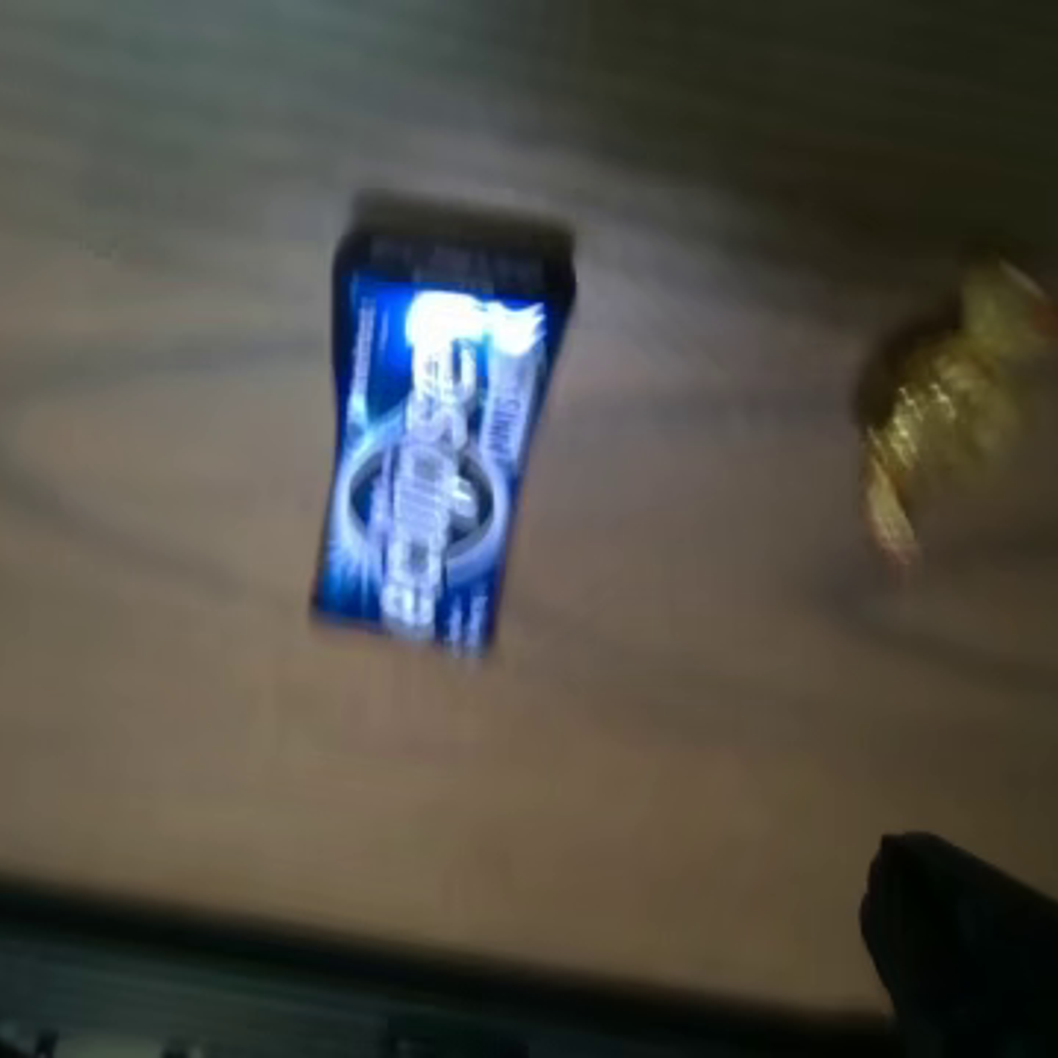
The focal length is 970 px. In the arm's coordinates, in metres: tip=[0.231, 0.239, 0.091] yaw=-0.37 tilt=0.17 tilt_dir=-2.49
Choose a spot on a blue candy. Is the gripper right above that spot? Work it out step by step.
Blue candy: at (436, 442)
Where the gripper would land: (484, 433)
Gap right in the image ≈ -0.008 m
Gap up in the image ≈ -0.002 m
Image right, in the arm's axes = (cos(yaw), sin(yaw)) = (cos(-0.37), sin(-0.37)) = (0.932, -0.362)
Image up, in the arm's axes = (-sin(yaw), cos(yaw)) = (0.362, 0.932)
Move = gap right × image right + gap up × image up = -0.008 × (0.932, -0.362) + (-0.002) × (0.362, 0.932) = (-0.008, 0.001) m
Target = tip + move = (0.231, 0.239) + (-0.008, 0.001) = (0.223, 0.240) m
Length of the move = √((-0.008)² + 0.001²) = 0.008 m
Lined up (within 0.02 m)? 0.008 < 0.02, so yes
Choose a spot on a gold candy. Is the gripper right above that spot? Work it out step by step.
Gold candy: at (953, 409)
Where the gripper would land: (484, 433)
Gap right in the image ≈ 0.083 m
Gap up in the image ≈ 0.002 m
Image right, in the arm's axes = (cos(yaw), sin(yaw)) = (cos(-0.37), sin(-0.37)) = (0.932, -0.362)
Image up, in the arm's axes = (-sin(yaw), cos(yaw)) = (0.362, 0.932)
Move = gap right × image right + gap up × image up = 0.083 × (0.932, -0.362) + 0.002 × (0.362, 0.932) = (0.078, -0.028) m
Target = tip + move = (0.231, 0.239) + (0.078, -0.028) = (0.309, 0.211) m
Length of the move = √(0.078² + (-0.028)²) = 0.083 m
Lined up (within 0.02 m)? 0.083 ≥ 0.02, so no
